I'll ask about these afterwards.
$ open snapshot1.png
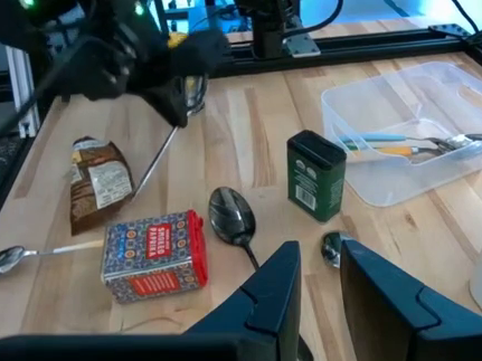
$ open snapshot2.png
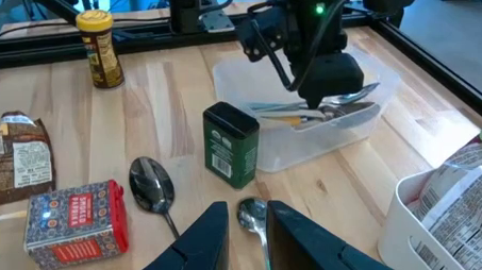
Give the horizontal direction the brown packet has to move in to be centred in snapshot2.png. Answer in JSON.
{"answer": "right"}

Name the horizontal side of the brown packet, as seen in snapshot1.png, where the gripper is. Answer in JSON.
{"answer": "right"}

